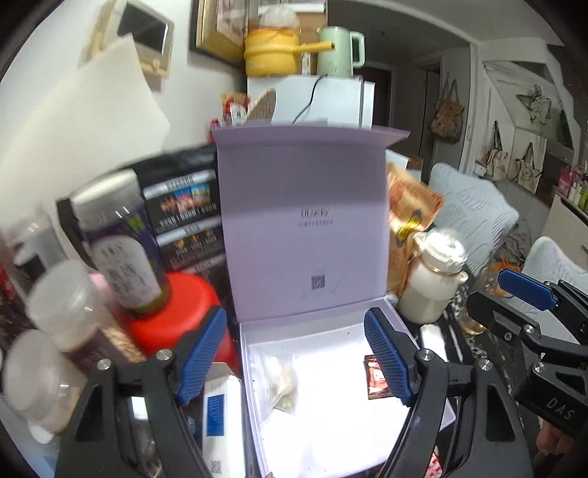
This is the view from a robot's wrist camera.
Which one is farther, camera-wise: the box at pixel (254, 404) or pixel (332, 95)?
pixel (332, 95)
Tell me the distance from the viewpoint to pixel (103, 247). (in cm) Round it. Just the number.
12
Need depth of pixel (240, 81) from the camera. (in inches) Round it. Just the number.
32
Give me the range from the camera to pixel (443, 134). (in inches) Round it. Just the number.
61
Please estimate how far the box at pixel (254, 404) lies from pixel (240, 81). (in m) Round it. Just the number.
1.15
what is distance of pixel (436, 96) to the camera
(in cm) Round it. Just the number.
184
